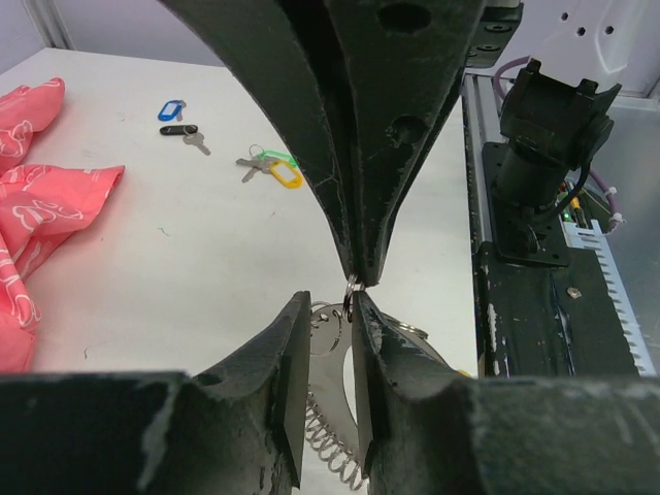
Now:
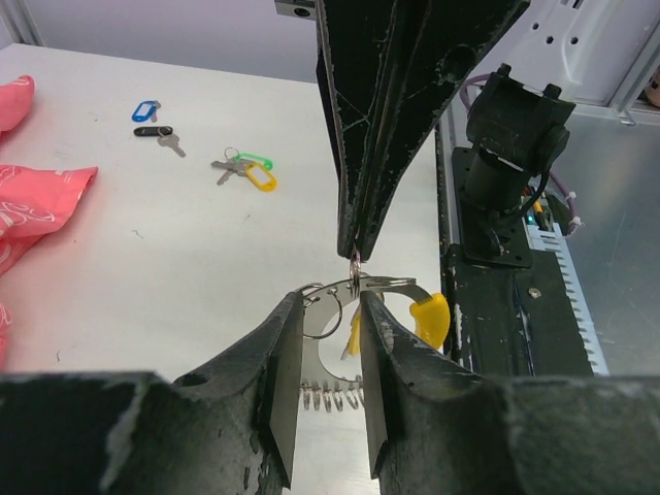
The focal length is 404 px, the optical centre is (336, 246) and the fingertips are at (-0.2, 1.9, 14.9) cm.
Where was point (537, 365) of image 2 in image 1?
[579, 369]
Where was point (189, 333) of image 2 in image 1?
[215, 332]
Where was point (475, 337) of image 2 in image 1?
[511, 339]
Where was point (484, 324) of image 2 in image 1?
[520, 325]
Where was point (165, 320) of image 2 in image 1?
[192, 318]
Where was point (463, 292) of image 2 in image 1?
[497, 291]
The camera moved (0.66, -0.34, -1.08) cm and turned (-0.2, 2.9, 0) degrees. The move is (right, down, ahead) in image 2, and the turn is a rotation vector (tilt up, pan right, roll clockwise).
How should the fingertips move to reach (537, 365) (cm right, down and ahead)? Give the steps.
Match in image 1: (579, 369)
Lens distortion: small
Without the rotation = (579, 369) rotated by (0.2, -2.9, 0) degrees = (552, 364)
Disparity in x = 552 - 537 = 15 px
Pixels from centre = 552 - 336 = 216 px
Depth = (focal length × move right - pixels from centre × move ahead) / disparity = (404 × 0.66 - 216 × (-1.08)) / 15 = (266.64 - (-233.28)) / 15 = 499.92 / 15 = 33.3 cm
Right of the camera ≈ 16.8 cm
Down from the camera ≈ 9.9 cm
Offset = (right, down, depth) - fingertips = (16.8, 9.9, 33.3) - (-0.2, 1.9, 14.9) = (17.0, 8.0, 18.4) cm
Between the fingers? no
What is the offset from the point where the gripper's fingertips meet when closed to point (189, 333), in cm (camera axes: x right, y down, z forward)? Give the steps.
Match in image 1: (215, 332)
Lens distortion: small
Without the rotation = (215, 332) rotated by (0.2, -2.9, 0) degrees = (192, 332)
Disparity in x = 192 - 189 = 3 px, too small to triangulate
Estimated depth ≈ 33.5 cm
Right of the camera = (x - centre x) × depth / focal length = (189 - 336) × 33.5 / 404 = -12.2 cm
Down from the camera = (y - centre y) × depth / focal length = (333 - 246) × 33.5 / 404 = 7.2 cm
Offset = (right, down, depth) - fingertips = (-12.2, 7.2, 33.5) - (-0.2, 1.9, 14.9) = (-12.0, 5.3, 18.6) cm
Between the fingers? no
